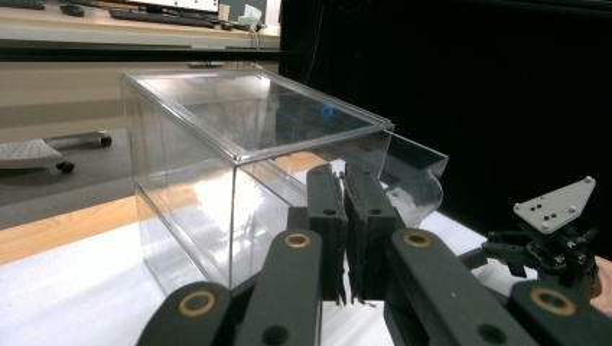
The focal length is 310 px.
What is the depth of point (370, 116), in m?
0.264
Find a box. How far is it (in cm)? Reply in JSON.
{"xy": [221, 178], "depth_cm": 17.6}
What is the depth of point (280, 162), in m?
0.190
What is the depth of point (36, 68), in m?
1.135
